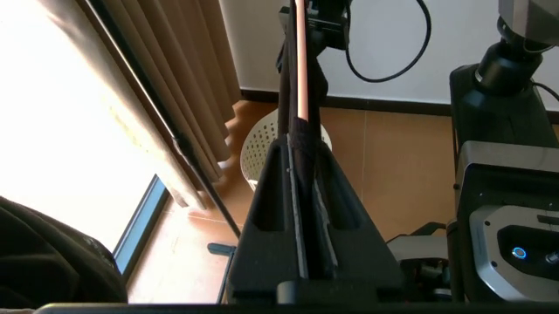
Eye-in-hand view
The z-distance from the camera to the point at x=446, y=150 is 144cm.
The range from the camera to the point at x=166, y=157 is 105cm.
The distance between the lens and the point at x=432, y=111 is 158cm.
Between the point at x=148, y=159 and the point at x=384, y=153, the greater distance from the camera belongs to the point at x=384, y=153.
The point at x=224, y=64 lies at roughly 154cm from the camera.
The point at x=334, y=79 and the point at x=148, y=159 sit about 108cm from each other.
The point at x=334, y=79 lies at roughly 161cm from the camera.
